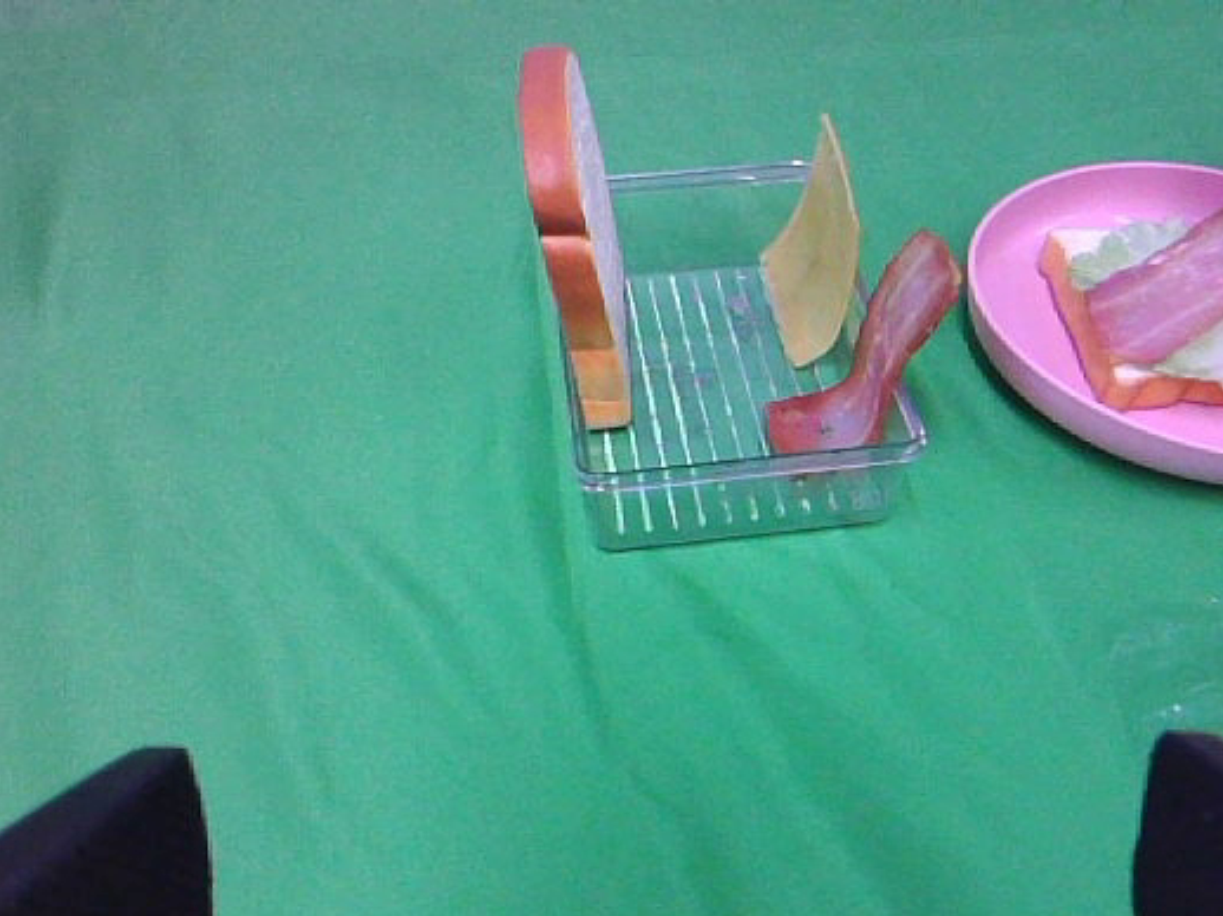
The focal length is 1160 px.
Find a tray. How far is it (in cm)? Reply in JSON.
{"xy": [692, 473], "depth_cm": 43.8}
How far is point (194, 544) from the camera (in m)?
0.464
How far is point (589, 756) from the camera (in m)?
0.405
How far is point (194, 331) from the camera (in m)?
0.545
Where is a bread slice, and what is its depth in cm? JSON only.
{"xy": [563, 147], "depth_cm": 40.9}
